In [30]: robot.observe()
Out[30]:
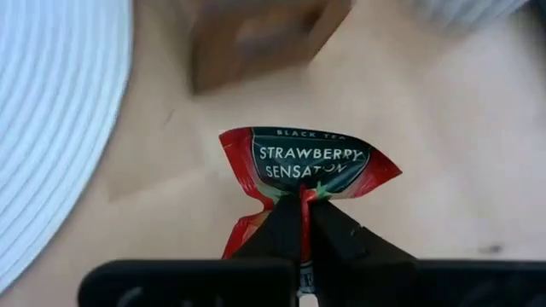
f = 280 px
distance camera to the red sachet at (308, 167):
9.6 cm
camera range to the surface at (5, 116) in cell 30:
11.9 cm
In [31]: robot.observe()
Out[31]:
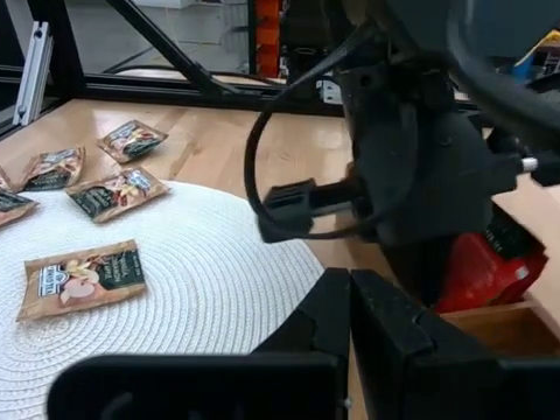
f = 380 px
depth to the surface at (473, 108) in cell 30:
20.0 cm
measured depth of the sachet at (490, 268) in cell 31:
19.7 cm
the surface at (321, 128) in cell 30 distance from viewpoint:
16.2 cm
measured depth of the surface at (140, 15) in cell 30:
14.7 cm
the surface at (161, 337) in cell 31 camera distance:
24.6 cm
